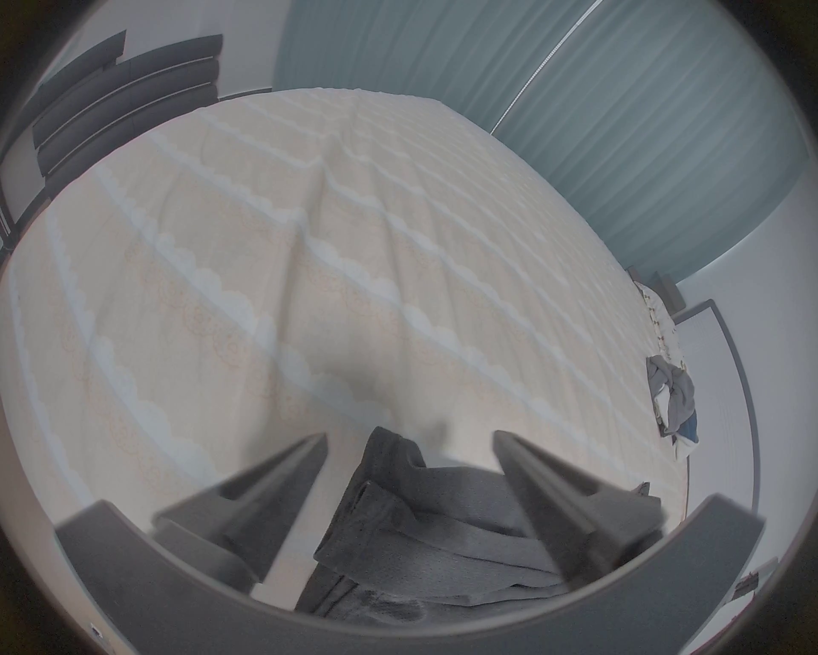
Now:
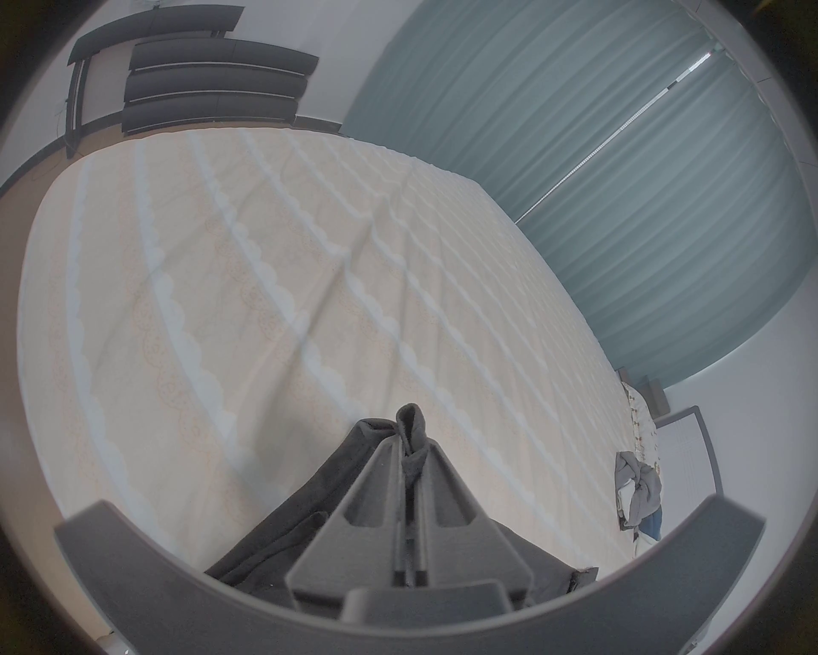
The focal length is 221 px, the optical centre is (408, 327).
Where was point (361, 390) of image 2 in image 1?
[372, 388]
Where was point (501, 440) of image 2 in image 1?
[544, 384]
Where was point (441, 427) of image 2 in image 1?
[478, 394]
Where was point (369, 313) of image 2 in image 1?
[353, 282]
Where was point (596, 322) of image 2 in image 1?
[597, 223]
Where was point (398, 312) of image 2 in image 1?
[389, 269]
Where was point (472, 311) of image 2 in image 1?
[476, 240]
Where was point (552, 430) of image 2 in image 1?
[588, 354]
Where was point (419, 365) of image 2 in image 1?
[433, 328]
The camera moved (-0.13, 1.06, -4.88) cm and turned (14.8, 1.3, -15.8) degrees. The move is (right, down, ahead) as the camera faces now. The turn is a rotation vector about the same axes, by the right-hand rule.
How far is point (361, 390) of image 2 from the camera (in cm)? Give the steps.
Same point in image 1: (372, 388)
Lens distortion: small
Corrected for the turn = (372, 388) rotated by (-14.8, -1.3, 15.8) degrees = (337, 440)
Parallax in y = 440 - 390 = 50 px
Pixels from centre = 440 - 327 = 113 px
Depth = (focal length * move down - pixels from centre * move ahead) / parallax = (221 * 1.06 - 113 * (-4.88)) / 50 = (234.26 - (-551.44)) / 50 = 785.7 / 50 = 15.7 cm
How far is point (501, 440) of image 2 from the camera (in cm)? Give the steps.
Same point in image 1: (544, 384)
Lens distortion: too large to triangulate
Depth by eye: about 21.9 cm
